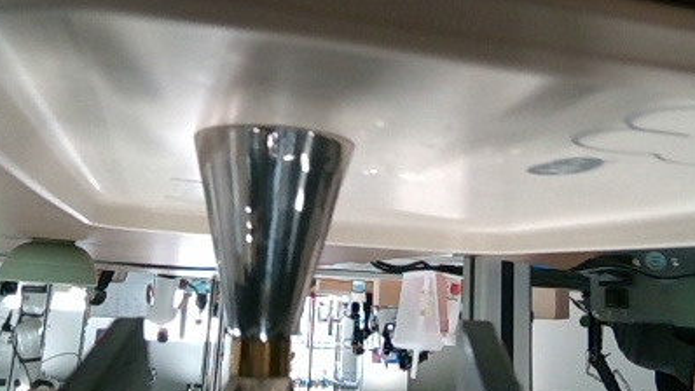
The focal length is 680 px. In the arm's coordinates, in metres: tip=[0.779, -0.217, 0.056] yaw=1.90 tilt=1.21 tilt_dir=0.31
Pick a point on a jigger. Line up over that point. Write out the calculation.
Jigger: at (271, 177)
Spot straight below the gripper: (305, 291)
Gap right in the picture ≈ -0.008 m
Gap up in the picture ≈ 0.021 m
Picture right, in the arm's axes = (cos(yaw), sin(yaw)) = (cos(1.90), sin(1.90)) = (-0.323, 0.946)
Picture up, in the arm's axes = (-sin(yaw), cos(yaw)) = (-0.946, -0.323)
Move = gap right × picture right + gap up × picture up = -0.008 × (-0.323, 0.946) + 0.021 × (-0.946, -0.323) = (-0.017, -0.014) m
Target = tip + move = (0.779, -0.217) + (-0.017, -0.014) = (0.762, -0.231) m
Length of the move = √((-0.017)² + (-0.014)²) = 0.022 m
Lined up before the move (within 0.02 m)? 0.022 ≥ 0.02, so no
